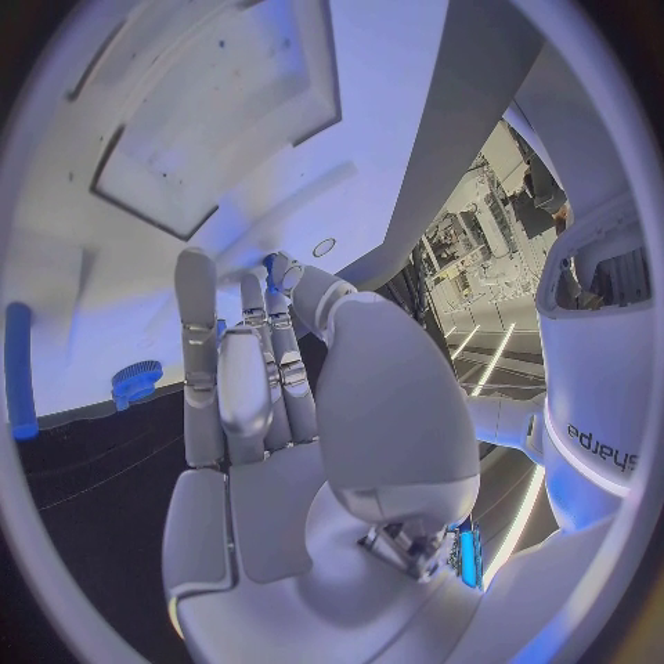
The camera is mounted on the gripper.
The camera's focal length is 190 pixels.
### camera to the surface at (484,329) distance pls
314.5 cm.

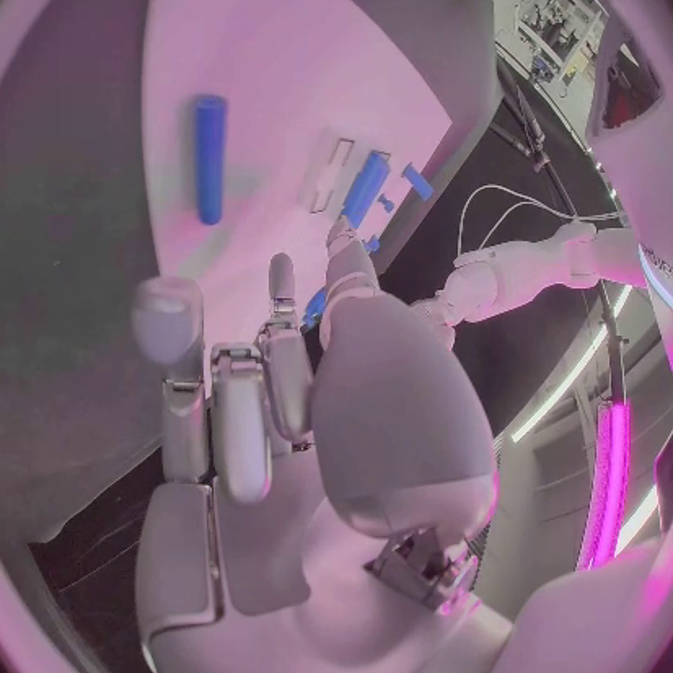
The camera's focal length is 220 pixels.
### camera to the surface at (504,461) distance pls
159.5 cm.

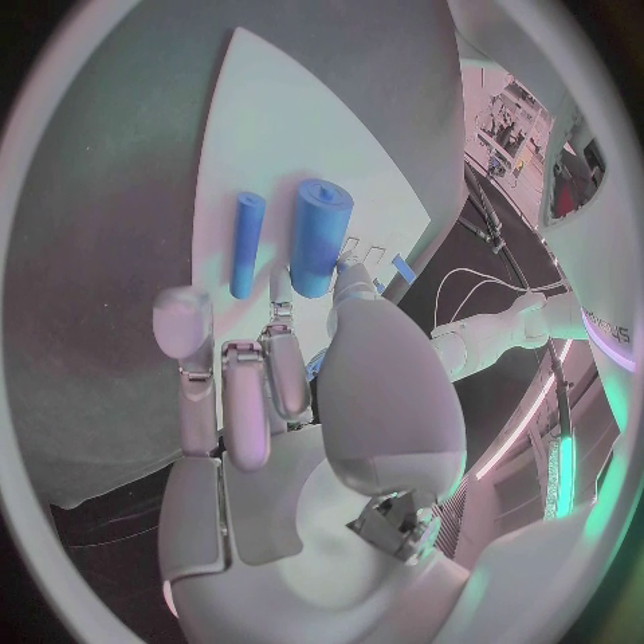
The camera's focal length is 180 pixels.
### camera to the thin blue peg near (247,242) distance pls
8.2 cm.

